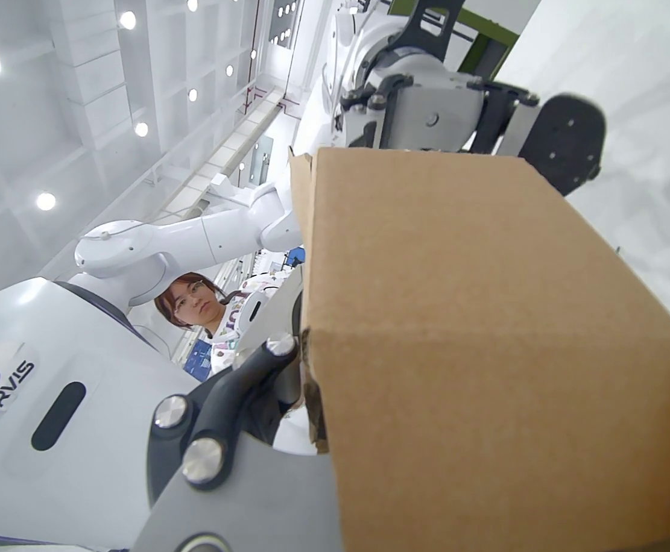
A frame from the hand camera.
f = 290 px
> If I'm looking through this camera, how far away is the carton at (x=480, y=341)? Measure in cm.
5.4 centimetres.
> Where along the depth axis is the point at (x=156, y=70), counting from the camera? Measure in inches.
147.7 inches.
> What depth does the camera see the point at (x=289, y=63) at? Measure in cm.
514.3 centimetres.
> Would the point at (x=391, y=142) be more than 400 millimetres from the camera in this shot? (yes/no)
No.
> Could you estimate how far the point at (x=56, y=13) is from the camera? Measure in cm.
251.7 centimetres.
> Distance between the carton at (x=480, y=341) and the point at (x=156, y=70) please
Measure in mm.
5428 millimetres.
